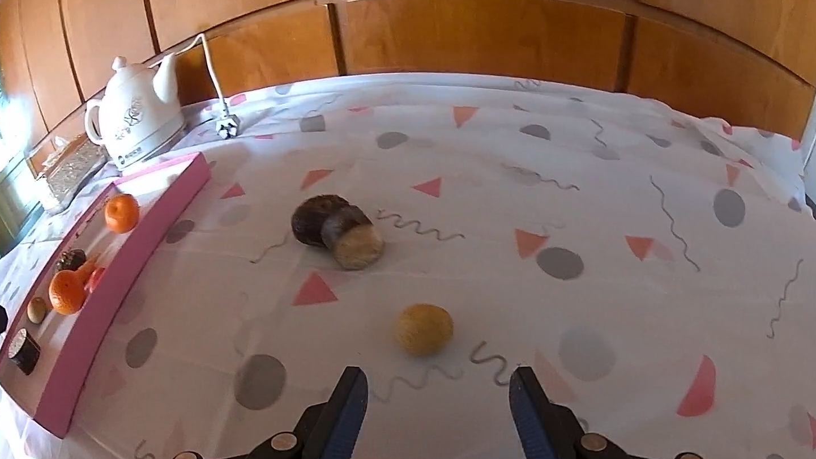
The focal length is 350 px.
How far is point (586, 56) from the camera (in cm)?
34.9
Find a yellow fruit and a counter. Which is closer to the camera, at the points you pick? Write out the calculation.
Yellow fruit: pixel (423, 328), depth: about 15.4 cm
Counter: pixel (615, 238), depth: about 21.9 cm
Compare the depths: 15.4 < 21.9
Closer: yellow fruit
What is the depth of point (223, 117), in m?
0.357
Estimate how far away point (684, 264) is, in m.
0.198
